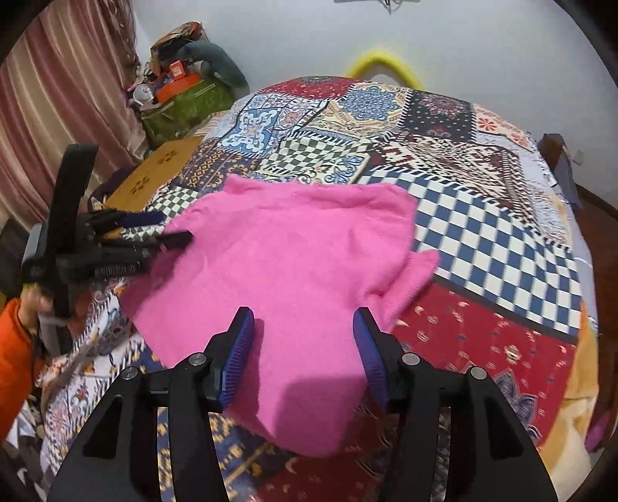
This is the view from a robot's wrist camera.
**Question:** Work out how far the bed at (483, 247) is from the camera's viewpoint. Answer in a sentence.
**Answer:** Along the camera's viewing axis, the bed at (483, 247) is 151 millimetres out.

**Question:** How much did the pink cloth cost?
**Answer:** Can't tell from the photo.

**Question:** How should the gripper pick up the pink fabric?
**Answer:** Pinch an edge gently and lift slowly.

**Question:** What distance separates the point at (197, 99) from the bed at (483, 247)? Answer in a sentence.
**Answer:** Going straight from the point at (197, 99) to the bed at (483, 247) covers 1579 millimetres.

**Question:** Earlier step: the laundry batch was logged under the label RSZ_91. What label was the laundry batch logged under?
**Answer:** RSZ_91

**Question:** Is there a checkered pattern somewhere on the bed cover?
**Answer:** Yes, parts of the bed cover have a checkered pattern.

**Question:** Which has the larger depth value, the point at (120, 338) or the point at (298, 332)? Answer in a sentence.
**Answer:** Between the point at (120, 338) and the point at (298, 332), the greater distance from the camera belongs to the point at (120, 338).

